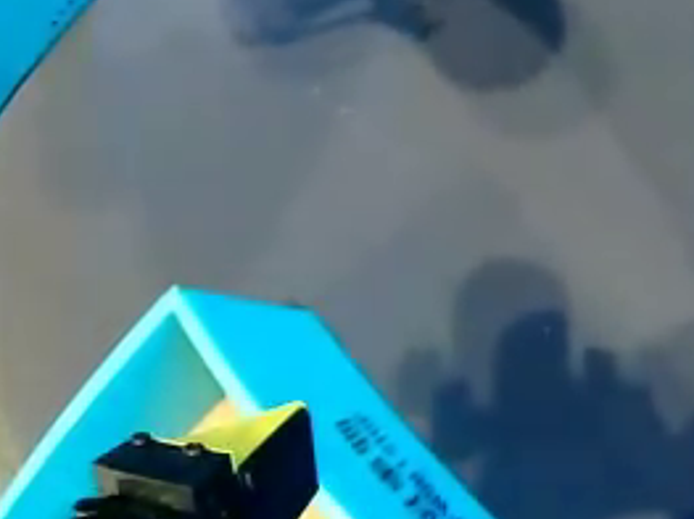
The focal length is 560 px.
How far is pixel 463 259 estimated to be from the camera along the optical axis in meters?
0.34

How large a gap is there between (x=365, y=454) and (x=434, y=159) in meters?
0.19

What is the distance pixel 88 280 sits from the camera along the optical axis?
0.44 m

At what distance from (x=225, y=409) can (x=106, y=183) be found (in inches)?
8.45

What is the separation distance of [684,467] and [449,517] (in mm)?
146

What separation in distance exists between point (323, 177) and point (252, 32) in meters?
0.14

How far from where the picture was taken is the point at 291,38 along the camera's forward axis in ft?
1.32

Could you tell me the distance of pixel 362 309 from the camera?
35.3cm

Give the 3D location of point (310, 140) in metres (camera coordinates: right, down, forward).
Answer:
(-0.027, -0.081, 0.383)

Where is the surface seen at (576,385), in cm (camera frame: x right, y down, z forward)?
(13.1, 7.7, 30.3)

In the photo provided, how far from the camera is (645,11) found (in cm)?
31.7

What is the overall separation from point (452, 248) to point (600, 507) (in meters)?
0.18

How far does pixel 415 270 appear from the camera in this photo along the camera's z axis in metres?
0.34

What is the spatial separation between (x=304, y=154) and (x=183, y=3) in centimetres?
20.7

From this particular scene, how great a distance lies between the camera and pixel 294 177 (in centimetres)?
38.3

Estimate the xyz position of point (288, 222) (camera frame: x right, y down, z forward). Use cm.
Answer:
(-4.0, -2.4, 37.9)

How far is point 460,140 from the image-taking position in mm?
348

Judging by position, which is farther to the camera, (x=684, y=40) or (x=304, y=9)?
(x=304, y=9)

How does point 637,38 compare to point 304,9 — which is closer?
point 637,38

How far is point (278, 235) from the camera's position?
38.0 cm
